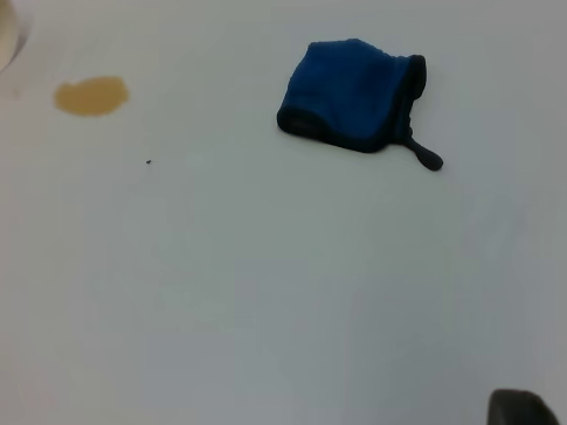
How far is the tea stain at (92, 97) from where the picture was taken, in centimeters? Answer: 65.0 cm from the camera.
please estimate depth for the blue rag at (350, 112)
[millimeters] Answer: Close to 619 mm.
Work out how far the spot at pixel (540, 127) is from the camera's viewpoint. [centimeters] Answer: The depth is 61.6 cm.
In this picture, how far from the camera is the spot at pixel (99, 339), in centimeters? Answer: Its depth is about 51.0 cm.
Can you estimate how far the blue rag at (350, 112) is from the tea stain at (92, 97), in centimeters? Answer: 23.1 cm
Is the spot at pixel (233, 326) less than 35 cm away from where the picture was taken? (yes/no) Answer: no
